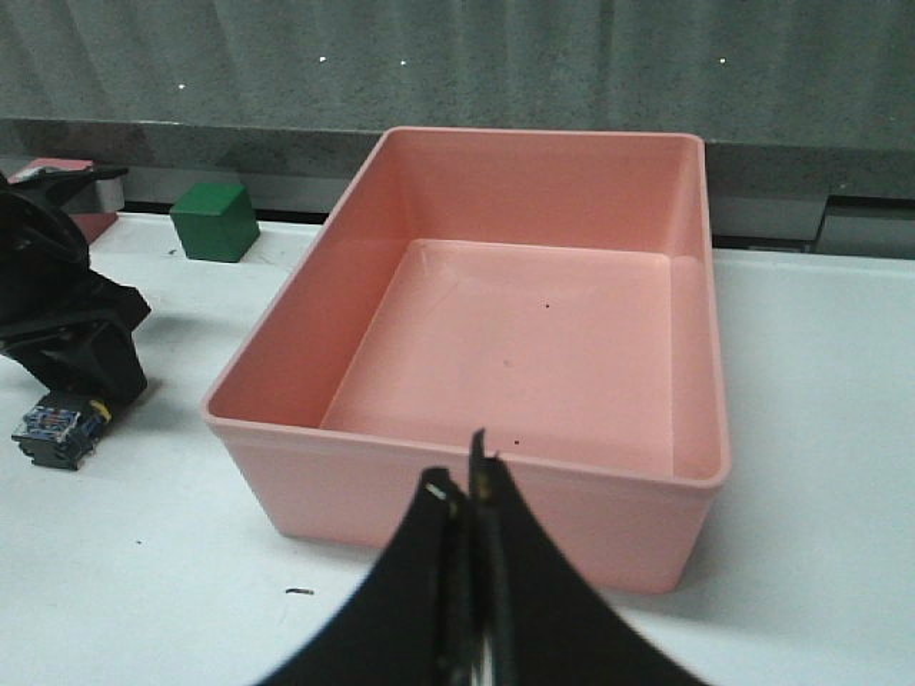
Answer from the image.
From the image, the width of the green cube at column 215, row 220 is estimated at 6.5cm.
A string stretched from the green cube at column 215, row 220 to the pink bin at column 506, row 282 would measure 24.7cm.
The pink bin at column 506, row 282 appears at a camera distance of 55.8cm.
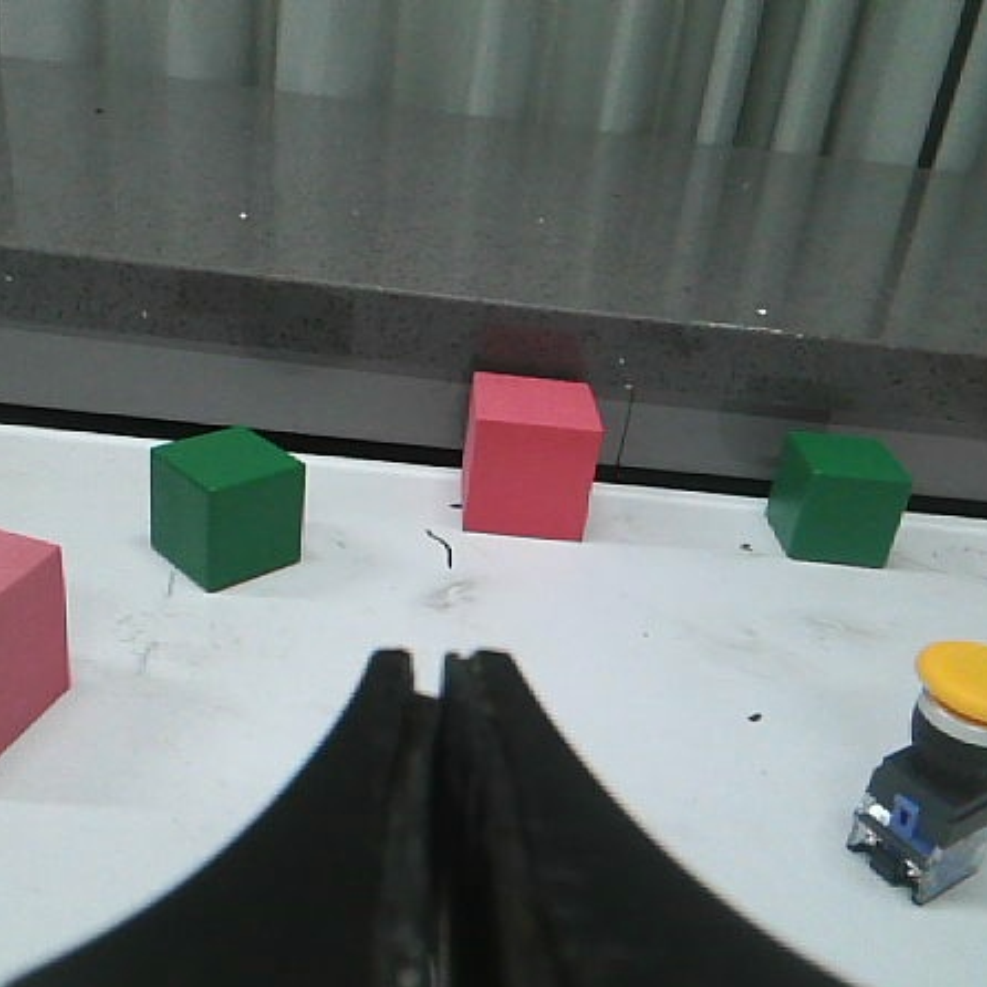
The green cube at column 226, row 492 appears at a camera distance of 44.0cm.
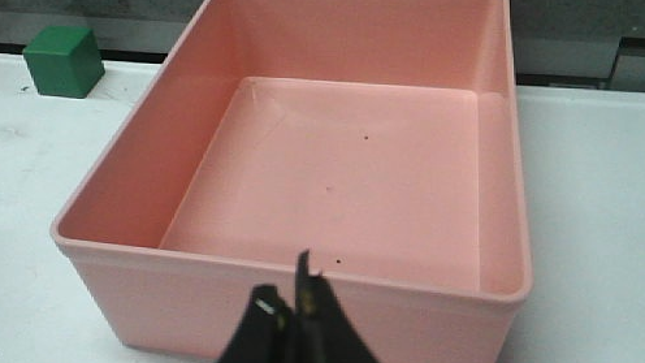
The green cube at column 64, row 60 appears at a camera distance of 58.7cm.
